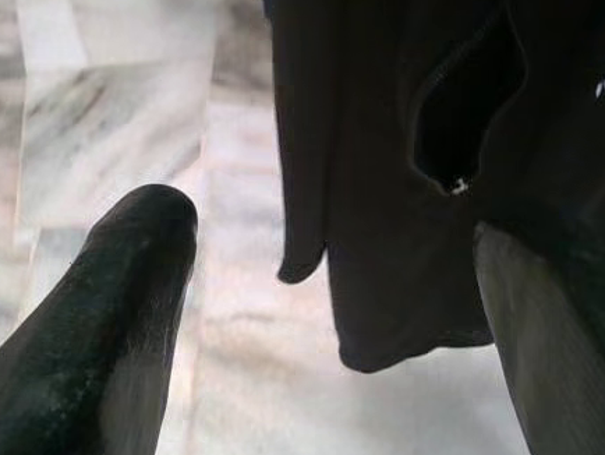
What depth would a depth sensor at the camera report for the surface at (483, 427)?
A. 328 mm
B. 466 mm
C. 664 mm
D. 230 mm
C

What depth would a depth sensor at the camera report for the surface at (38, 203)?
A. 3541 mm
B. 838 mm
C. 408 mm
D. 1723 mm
B

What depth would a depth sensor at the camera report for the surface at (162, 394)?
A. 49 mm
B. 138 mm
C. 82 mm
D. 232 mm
C

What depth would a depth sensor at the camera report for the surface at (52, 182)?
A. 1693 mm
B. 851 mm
B

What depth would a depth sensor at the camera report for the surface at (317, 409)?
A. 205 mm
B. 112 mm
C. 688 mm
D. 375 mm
C

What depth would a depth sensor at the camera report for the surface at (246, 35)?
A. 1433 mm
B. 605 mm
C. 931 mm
C

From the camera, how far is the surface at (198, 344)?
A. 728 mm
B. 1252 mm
A

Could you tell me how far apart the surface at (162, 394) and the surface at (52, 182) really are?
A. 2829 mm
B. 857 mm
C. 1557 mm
B

